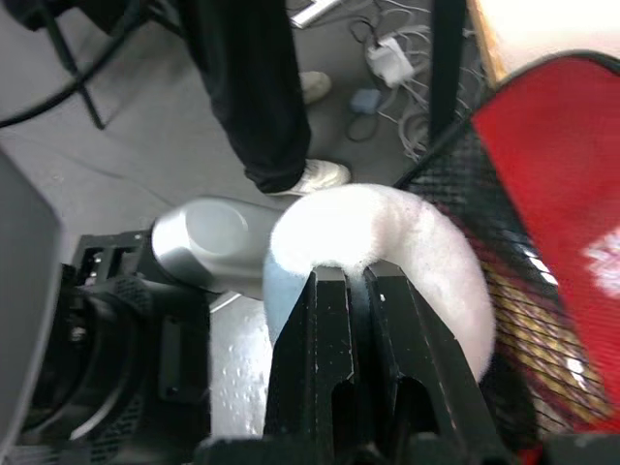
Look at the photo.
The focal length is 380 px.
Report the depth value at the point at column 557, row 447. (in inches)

2 inches or so.

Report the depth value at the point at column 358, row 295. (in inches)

4 inches or so.

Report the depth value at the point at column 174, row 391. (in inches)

10 inches or so.

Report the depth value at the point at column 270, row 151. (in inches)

32 inches or so.

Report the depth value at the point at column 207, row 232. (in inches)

13 inches or so.

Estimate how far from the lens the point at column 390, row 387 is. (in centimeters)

6 centimeters, roughly.

